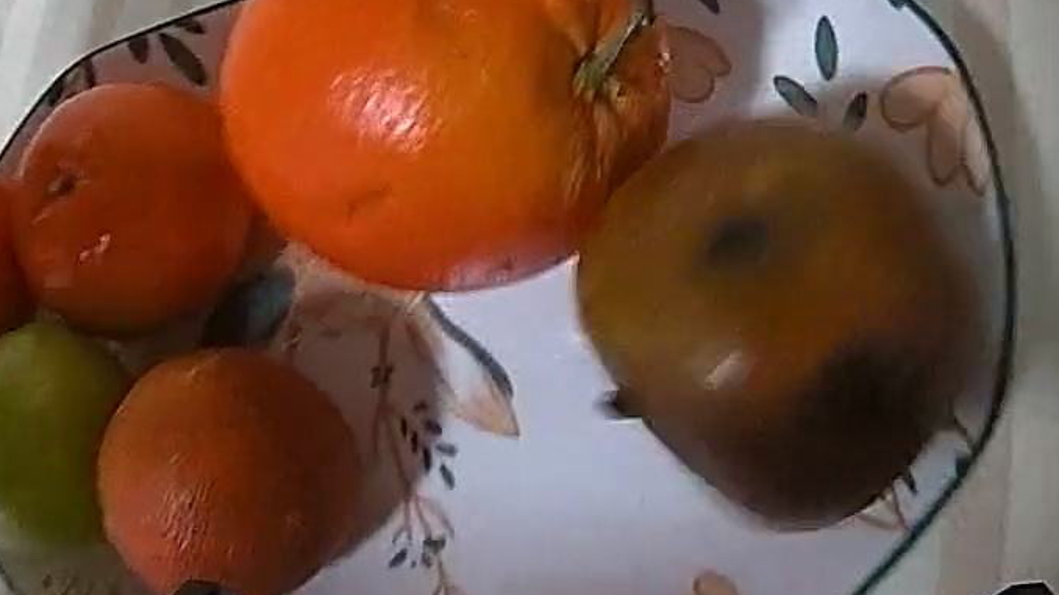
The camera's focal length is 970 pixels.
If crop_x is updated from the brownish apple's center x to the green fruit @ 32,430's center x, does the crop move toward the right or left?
left
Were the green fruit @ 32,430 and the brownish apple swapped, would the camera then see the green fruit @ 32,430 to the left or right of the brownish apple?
right
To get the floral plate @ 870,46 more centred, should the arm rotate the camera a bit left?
no
